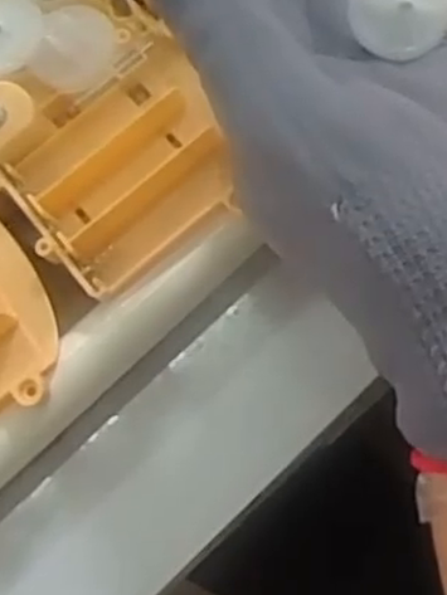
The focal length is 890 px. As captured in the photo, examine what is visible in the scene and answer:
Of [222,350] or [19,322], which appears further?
[222,350]

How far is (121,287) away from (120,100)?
0.06 metres

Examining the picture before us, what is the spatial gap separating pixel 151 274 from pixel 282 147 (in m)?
0.09

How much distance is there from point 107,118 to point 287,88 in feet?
0.34

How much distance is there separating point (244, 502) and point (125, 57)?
0.14 m

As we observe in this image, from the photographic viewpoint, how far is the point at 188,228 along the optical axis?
253mm

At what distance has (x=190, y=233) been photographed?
253 millimetres

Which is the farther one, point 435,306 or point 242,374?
point 242,374

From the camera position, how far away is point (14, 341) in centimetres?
25.2

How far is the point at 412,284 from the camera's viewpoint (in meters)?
0.16

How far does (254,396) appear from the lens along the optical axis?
27.5cm

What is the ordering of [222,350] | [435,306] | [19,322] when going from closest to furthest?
[435,306] → [19,322] → [222,350]

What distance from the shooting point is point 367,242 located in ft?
0.55

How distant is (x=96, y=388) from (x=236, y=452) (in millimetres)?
47

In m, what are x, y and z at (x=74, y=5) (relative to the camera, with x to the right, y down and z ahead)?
(-0.047, -0.091, 0.268)

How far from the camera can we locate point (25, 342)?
251 millimetres

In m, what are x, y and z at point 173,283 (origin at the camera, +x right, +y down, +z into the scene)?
(-0.014, -0.004, 0.256)

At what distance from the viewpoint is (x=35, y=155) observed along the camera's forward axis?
0.26m

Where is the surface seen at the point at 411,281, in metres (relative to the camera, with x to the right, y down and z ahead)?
(0.034, -0.003, 0.164)

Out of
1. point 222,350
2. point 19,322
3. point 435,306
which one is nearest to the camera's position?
point 435,306

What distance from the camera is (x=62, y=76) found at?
266 mm

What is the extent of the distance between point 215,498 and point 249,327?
0.167ft

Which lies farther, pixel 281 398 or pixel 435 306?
pixel 281 398
